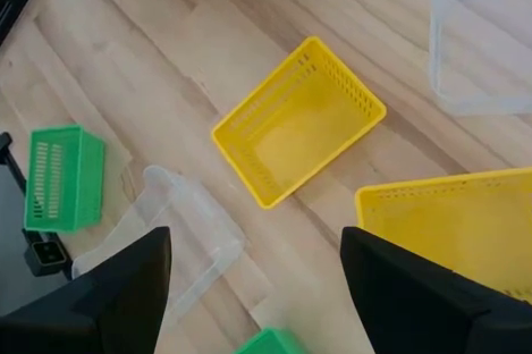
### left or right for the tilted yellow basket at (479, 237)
right

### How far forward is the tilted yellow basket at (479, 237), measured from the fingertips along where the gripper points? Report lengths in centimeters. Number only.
20

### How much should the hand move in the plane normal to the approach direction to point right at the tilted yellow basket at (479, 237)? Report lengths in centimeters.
right: 22 and down: 11

